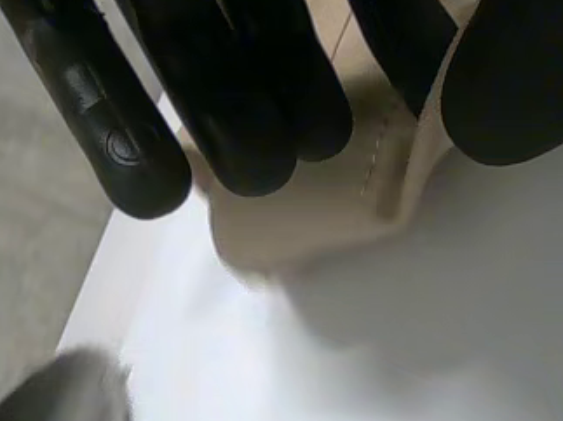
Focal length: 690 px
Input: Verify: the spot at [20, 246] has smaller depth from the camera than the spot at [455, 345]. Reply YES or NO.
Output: NO.
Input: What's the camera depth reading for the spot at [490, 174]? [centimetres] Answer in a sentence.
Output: I'd estimate 15.9 cm.
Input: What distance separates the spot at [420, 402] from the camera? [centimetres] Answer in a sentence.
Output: The spot at [420, 402] sits about 14.5 cm away.
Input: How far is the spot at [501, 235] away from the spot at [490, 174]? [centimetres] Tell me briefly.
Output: Straight line: 1.9 cm.
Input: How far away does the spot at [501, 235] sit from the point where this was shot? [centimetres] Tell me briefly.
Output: About 14.6 cm.
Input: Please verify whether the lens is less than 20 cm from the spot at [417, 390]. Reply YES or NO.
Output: YES.
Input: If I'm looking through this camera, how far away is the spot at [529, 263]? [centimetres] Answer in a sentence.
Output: The depth is 13.6 cm.
